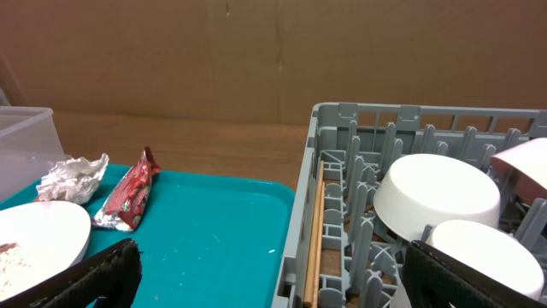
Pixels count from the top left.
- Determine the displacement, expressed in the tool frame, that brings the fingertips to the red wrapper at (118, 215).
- Shift 18.4 cm to the left, 13.4 cm down and 19.6 cm forward.
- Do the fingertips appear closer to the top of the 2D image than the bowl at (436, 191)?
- No.
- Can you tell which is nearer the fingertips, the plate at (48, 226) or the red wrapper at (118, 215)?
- The answer is the red wrapper.
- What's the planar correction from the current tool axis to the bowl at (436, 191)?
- Aligning the claw with the bowl at (436, 191) in the tool frame takes 15.3 cm to the right and 6.8 cm down.
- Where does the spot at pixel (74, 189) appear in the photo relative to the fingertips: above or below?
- The spot at pixel (74, 189) appears above the fingertips in the photo.
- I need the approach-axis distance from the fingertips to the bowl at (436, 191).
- Estimated 14.8 cm.
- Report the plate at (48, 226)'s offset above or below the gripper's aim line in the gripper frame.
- The gripper's vertical error to the plate at (48, 226), expressed in its own frame, is 15.4 cm down.
